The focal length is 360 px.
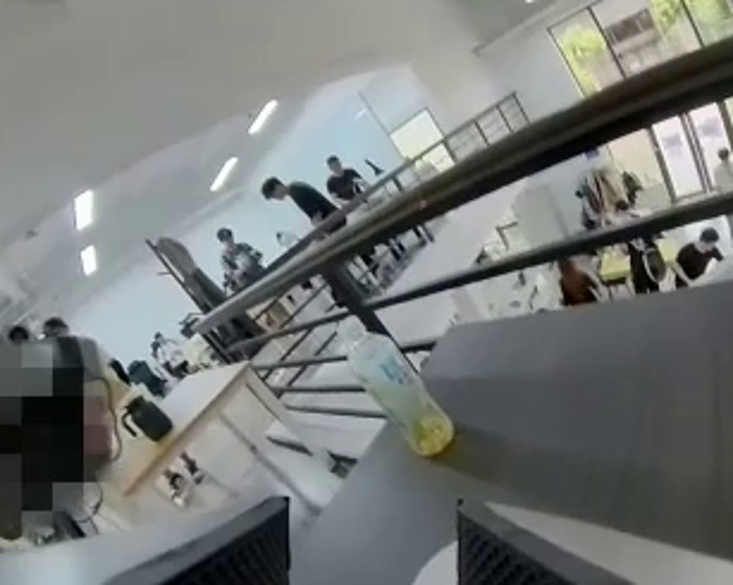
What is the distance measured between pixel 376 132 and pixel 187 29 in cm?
346.1

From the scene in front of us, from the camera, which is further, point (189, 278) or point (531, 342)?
point (189, 278)

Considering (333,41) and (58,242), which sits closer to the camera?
(333,41)

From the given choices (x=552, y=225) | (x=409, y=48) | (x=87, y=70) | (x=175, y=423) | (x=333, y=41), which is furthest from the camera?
(x=552, y=225)

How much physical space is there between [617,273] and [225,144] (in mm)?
6505

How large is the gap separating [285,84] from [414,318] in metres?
2.562

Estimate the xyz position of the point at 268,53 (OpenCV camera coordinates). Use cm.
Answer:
(-88.0, -216.3, 293.2)

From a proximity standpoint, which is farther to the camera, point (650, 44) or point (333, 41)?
point (650, 44)

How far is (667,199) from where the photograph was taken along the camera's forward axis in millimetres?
5784

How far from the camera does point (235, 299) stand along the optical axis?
1.631 metres

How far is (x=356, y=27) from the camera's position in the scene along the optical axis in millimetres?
3755

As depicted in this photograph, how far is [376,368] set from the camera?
1.371 ft

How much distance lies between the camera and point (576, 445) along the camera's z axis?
0.339 meters

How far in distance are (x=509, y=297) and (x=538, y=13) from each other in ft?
16.553

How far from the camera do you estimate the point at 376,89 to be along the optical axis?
5.374 meters

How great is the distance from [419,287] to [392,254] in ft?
11.158

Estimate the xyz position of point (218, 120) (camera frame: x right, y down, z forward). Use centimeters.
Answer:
(-112.6, -132.8, 255.6)

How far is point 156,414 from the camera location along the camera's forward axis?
58.78 inches

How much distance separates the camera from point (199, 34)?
8.182 ft

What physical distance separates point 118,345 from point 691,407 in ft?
23.745

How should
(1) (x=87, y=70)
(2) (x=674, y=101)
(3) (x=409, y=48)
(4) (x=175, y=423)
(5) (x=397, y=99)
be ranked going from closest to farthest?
1. (2) (x=674, y=101)
2. (4) (x=175, y=423)
3. (1) (x=87, y=70)
4. (3) (x=409, y=48)
5. (5) (x=397, y=99)

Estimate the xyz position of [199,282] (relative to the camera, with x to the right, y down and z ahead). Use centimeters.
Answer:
(-122.9, -8.4, 253.0)

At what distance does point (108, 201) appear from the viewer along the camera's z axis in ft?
15.550
